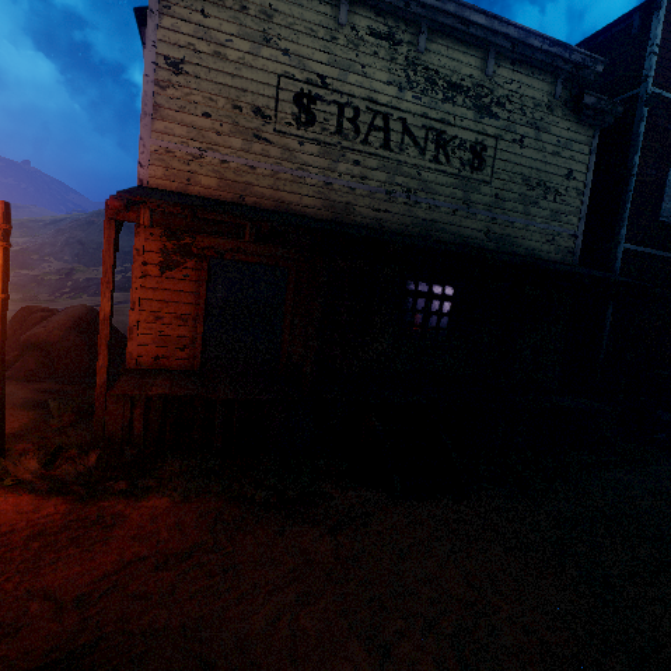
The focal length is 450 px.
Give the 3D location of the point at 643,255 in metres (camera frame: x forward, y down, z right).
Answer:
(11.87, -2.20, 8.51)

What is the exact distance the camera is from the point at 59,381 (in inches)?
428

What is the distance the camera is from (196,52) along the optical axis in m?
8.29

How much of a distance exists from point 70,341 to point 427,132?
9.45 m

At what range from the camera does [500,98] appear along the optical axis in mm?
10033

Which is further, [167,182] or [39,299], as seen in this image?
[39,299]

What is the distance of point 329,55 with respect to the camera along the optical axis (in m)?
8.91

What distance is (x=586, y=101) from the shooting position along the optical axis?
10.3 metres

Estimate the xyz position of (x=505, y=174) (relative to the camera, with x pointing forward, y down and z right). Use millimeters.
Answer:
(10274, -3726, 3955)

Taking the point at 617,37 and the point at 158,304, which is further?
the point at 617,37

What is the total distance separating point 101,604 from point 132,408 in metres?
3.58

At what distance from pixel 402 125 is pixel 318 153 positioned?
6.41ft

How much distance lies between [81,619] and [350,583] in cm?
225

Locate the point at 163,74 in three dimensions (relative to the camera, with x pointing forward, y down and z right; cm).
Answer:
(818, -451, -295)

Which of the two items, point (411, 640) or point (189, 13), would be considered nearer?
point (411, 640)

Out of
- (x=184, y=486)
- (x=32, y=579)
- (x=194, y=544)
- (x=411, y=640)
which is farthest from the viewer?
(x=184, y=486)

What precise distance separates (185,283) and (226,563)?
5561 millimetres

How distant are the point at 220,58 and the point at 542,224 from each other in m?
7.80

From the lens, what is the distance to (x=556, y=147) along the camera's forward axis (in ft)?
34.7

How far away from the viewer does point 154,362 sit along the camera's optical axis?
340 inches

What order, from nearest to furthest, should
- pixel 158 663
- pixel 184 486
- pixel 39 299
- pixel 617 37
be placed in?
pixel 158 663
pixel 184 486
pixel 617 37
pixel 39 299

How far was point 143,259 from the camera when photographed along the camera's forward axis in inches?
330

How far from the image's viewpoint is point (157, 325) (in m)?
8.58
